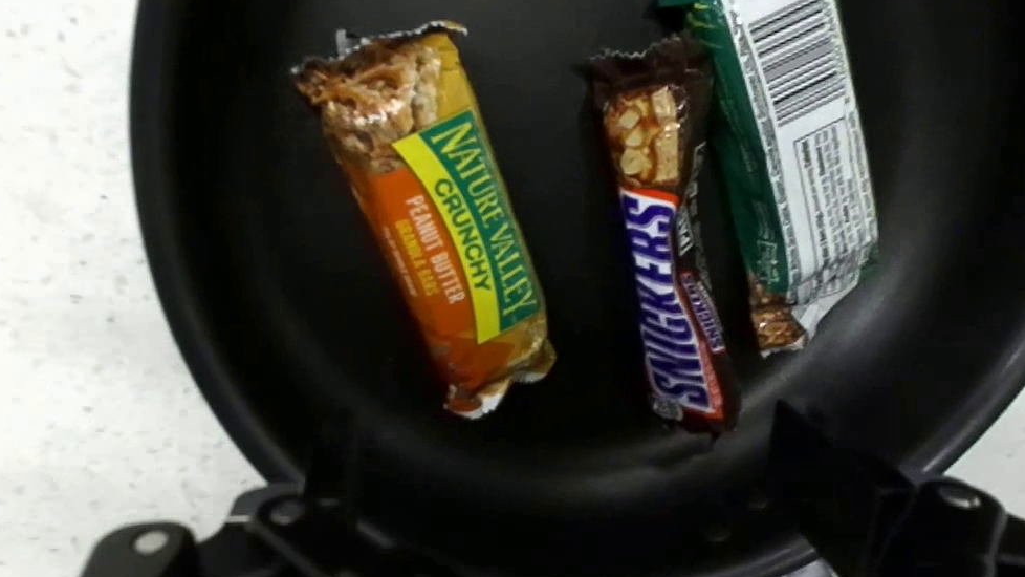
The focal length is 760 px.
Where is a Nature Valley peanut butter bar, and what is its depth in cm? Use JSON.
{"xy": [388, 94], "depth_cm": 21.2}
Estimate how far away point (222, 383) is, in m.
0.199
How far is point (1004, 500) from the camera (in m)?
0.343
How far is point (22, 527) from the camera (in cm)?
26.6
